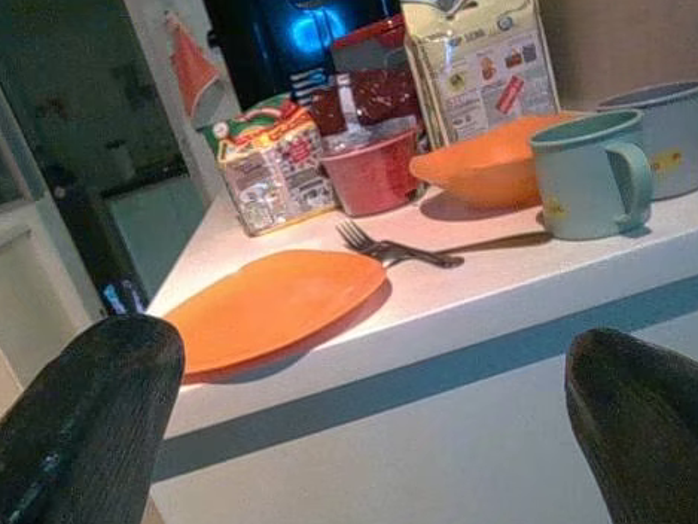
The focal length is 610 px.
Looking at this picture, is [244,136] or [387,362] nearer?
[387,362]

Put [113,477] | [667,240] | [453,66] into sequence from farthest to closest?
[453,66]
[667,240]
[113,477]

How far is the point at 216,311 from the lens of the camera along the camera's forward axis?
0.546 m

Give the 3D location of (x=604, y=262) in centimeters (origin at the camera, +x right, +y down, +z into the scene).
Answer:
(17.9, 0.1, 43.2)

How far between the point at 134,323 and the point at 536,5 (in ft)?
2.420

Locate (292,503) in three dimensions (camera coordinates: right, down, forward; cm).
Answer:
(-4.6, 19.8, 48.5)

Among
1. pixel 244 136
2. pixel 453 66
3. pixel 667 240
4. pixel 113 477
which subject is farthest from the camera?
pixel 244 136

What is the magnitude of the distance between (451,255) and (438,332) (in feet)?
0.381

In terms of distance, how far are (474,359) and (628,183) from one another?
16.5cm

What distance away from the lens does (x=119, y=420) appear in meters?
0.074

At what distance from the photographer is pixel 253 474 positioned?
473 mm

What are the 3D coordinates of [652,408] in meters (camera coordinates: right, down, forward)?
(0.038, 0.019, 0.077)

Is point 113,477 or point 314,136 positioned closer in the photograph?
point 113,477

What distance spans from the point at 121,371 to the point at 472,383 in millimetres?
418

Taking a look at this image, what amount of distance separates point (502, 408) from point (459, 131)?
37.9 cm

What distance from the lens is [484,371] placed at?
0.466 metres

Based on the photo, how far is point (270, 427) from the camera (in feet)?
1.514

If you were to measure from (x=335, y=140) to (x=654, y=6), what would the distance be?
0.396 meters

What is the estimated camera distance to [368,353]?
1.416 ft

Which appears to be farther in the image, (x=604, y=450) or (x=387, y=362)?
(x=387, y=362)

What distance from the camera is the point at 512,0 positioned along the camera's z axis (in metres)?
0.727

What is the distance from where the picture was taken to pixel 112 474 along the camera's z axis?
72 mm

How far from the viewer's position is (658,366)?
0.081 metres
